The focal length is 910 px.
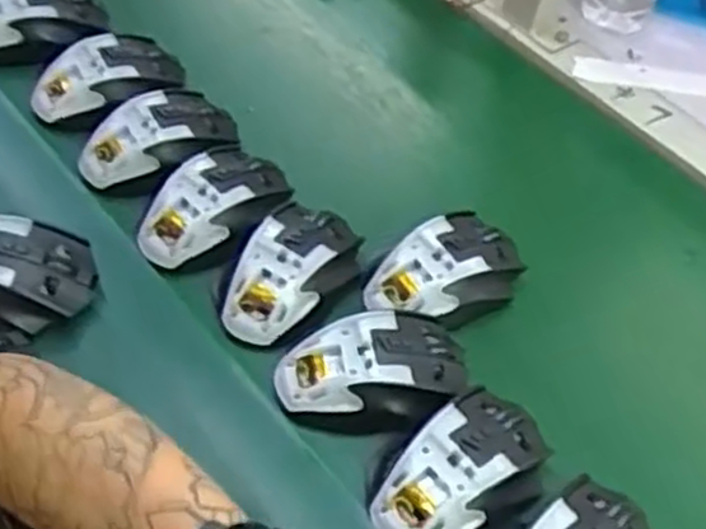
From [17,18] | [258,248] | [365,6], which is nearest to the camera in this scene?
[258,248]

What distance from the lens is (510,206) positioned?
0.748m

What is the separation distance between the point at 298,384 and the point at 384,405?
0.059 meters

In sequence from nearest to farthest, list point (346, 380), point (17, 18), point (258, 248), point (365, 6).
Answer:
point (346, 380), point (258, 248), point (17, 18), point (365, 6)

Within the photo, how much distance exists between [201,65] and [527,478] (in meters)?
0.522

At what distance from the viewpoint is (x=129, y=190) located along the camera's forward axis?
65.3 cm

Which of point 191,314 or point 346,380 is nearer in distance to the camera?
point 346,380

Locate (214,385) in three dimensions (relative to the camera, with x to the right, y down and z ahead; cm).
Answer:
(-8.8, 7.7, 57.6)

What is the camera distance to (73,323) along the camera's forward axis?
567 mm

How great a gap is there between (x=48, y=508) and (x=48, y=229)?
24.6 cm

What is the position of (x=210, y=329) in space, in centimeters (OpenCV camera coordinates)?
(-9.3, 4.3, 59.4)

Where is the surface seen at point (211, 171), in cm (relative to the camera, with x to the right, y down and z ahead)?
(-9.8, -6.5, 63.5)

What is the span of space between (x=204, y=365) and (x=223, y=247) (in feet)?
0.285

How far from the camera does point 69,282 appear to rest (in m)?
0.570

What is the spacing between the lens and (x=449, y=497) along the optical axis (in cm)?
50.9

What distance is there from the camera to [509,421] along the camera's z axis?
545mm

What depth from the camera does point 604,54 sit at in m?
0.833

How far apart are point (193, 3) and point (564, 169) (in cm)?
40.9

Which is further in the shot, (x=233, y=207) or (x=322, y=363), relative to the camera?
(x=233, y=207)

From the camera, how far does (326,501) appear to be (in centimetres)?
55.7

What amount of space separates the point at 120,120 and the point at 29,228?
0.431ft

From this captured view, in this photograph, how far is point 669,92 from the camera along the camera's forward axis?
2.639 feet
